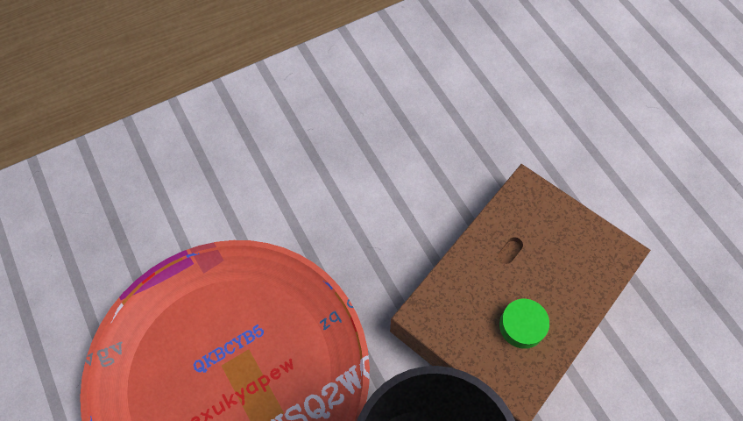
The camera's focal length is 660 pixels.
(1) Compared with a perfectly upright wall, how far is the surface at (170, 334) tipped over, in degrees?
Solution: 90
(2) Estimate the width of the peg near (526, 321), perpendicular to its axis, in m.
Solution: 0.024
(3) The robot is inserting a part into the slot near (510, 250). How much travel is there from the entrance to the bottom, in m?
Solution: 0.006
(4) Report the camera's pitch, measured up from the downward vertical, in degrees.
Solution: 26
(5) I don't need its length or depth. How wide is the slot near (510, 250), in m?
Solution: 0.009
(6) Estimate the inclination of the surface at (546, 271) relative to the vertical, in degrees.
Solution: 90
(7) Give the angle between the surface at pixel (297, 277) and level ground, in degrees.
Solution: 27
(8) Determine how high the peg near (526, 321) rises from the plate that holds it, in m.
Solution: 0.010
